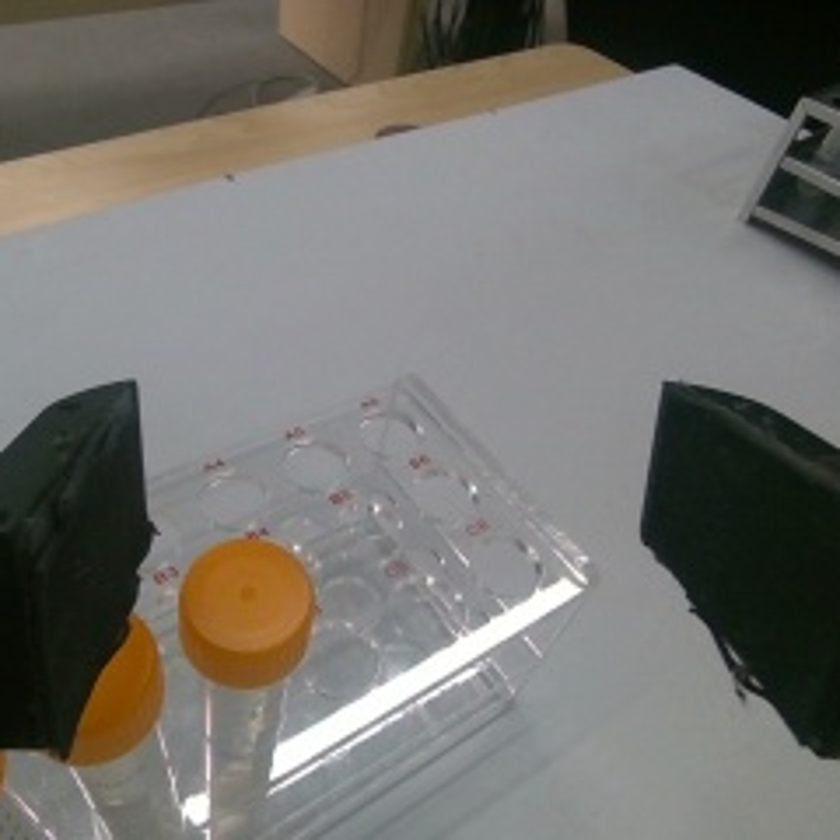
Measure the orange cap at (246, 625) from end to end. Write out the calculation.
True span: about 2.2 cm
Opposite edges: (246, 540), (246, 687)
Span in pixels = 687 - 540 = 147 px
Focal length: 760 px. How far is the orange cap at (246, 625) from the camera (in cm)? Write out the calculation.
Depth = focal length * true span / span in pixels = 760 * 2.2 / 147 = 11.4 cm
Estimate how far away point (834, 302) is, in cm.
39.2
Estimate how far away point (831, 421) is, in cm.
33.1
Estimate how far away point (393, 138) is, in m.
0.471
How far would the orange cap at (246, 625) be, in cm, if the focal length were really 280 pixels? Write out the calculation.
Depth = focal length * true span / span in pixels = 280 * 2.2 / 147 = 4.2 cm
